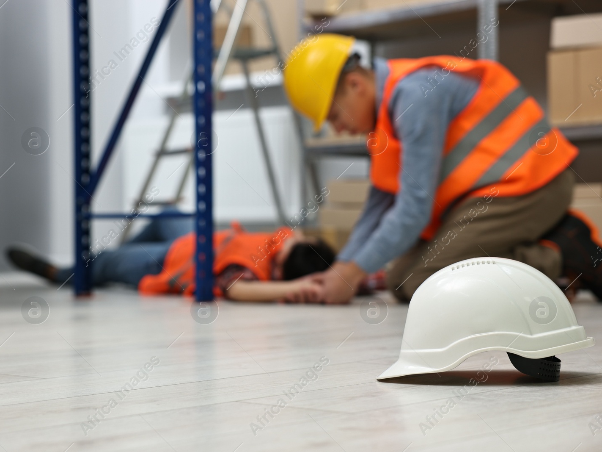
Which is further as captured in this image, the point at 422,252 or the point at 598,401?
the point at 422,252

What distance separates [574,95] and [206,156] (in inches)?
59.6

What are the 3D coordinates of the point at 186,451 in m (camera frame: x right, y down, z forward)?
(-0.10, 0.20, 0.73)

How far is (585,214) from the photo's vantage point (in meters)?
2.99

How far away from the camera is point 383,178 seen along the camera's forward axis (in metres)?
2.52

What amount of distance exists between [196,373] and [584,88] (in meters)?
2.39

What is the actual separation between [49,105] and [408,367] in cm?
452

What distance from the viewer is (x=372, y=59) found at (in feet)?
13.4

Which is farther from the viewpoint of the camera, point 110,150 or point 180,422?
point 110,150

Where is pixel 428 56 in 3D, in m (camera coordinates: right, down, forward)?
(0.63, -0.84, 3.98)

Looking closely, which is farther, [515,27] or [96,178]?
[515,27]

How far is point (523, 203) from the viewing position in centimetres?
236

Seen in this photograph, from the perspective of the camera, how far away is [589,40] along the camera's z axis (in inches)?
120

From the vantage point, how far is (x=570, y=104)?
314 cm

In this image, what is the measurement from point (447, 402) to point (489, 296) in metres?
0.17

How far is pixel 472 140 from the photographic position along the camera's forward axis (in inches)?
93.8

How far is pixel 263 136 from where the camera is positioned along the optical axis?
4021mm

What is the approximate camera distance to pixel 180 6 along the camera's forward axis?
4.62m

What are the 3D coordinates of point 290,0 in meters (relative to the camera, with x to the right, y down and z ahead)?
(-0.06, -1.18, 4.19)

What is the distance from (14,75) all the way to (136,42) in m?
0.93

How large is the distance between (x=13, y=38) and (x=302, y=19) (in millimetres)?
2252

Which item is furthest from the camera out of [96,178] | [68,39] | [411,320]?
[68,39]

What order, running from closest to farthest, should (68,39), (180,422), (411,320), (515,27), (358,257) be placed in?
1. (180,422)
2. (411,320)
3. (358,257)
4. (515,27)
5. (68,39)
